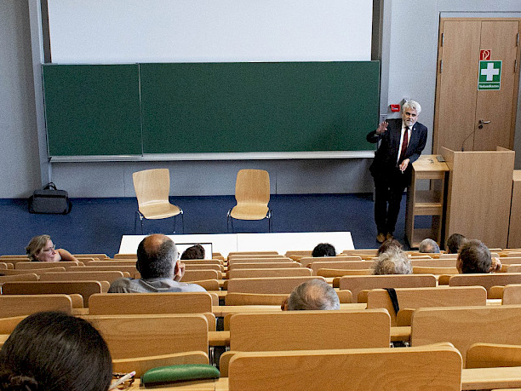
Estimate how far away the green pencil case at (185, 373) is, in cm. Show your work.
Edge pixels: (141, 377), (218, 369)
Actual span ≈ 23.6 cm
Span in pixels = √((218 - 141)² + (377 - 369)²) = 77 px
Focal length ≈ 730 px
Depth = focal length × actual span / span in pixels = 730 × 23.6 / 77 = 223.7 cm
